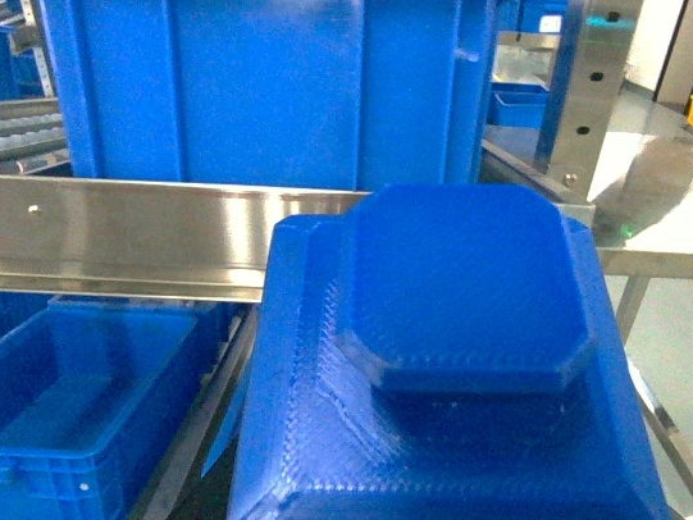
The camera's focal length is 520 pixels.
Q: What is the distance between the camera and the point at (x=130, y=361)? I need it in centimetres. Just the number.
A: 108.6
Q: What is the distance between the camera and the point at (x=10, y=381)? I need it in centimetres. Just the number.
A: 94.2
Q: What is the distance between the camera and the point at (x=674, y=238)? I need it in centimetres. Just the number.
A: 67.5
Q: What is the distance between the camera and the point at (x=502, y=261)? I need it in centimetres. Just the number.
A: 6.4
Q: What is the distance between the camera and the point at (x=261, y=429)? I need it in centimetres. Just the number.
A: 6.1
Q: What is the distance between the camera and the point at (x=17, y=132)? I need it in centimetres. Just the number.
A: 97.1
